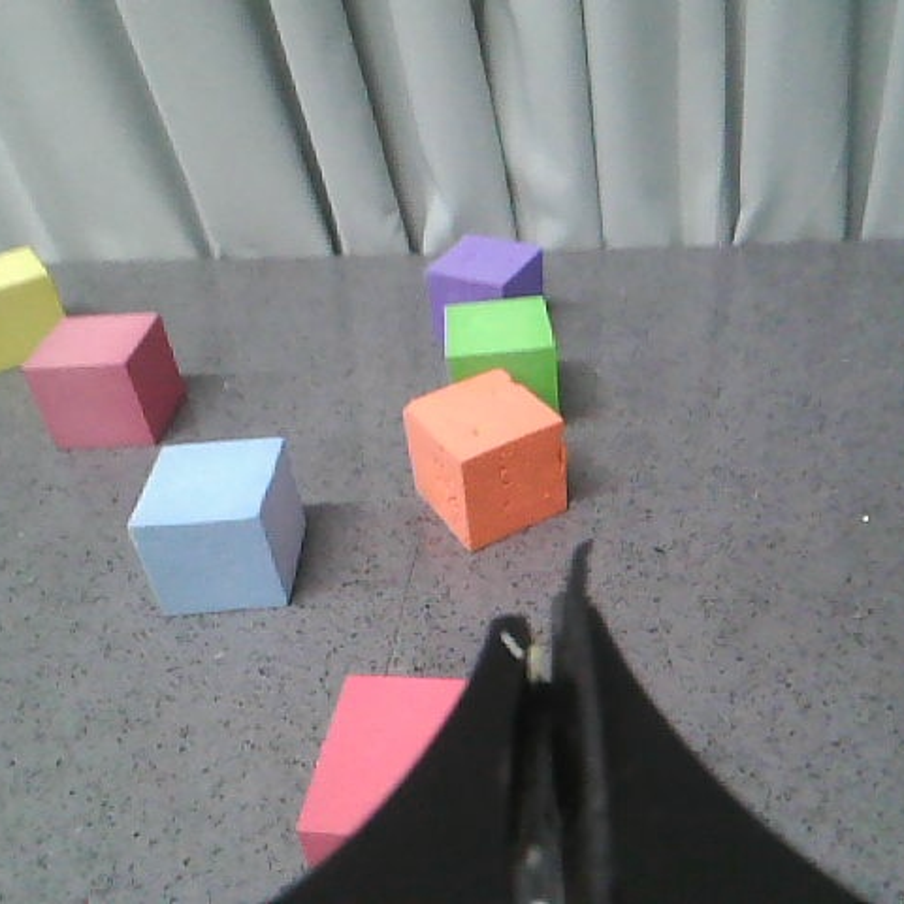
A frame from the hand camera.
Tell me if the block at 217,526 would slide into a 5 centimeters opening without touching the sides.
no
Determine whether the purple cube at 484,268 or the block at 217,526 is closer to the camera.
the block
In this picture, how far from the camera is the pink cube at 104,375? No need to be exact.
21 inches
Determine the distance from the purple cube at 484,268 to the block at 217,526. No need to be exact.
10 inches
